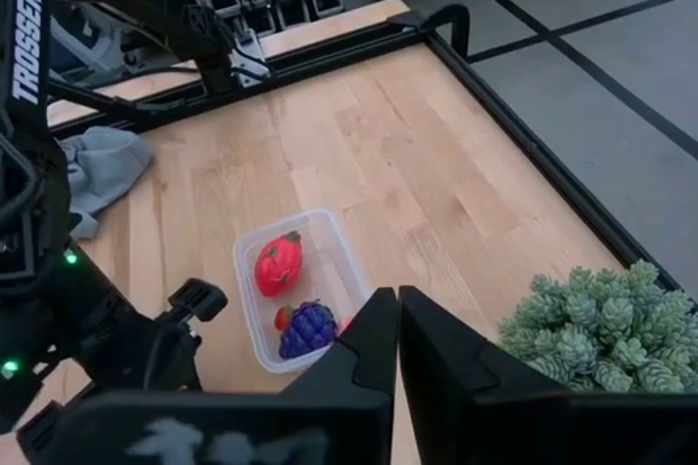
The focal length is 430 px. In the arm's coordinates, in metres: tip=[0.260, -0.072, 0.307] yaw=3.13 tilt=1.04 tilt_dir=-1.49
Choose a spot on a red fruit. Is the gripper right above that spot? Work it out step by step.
Red fruit: pixel (278, 262)
Where the gripper would land: below the image
Gap right in the image ≈ -0.134 m
Gap up in the image ≈ 0.205 m
Image right, in the arm's axes = (cos(yaw), sin(yaw)) = (cos(3.13), sin(3.13)) = (-1.000, 0.012)
Image up, in the arm's axes = (-sin(yaw), cos(yaw)) = (-0.012, -1.000)
Move = gap right · image right + gap up · image up = -0.134 · (-1.000, 0.012) + 0.205 · (-0.012, -1.000) = (0.132, -0.207) m
Target = tip + move = (0.260, -0.072) + (0.132, -0.207) = (0.392, -0.279) m
Length of the move = √(0.132² + (-0.207)²) = 0.246 m
Lined up (within 0.02 m)? 0.246 ≥ 0.02, so no
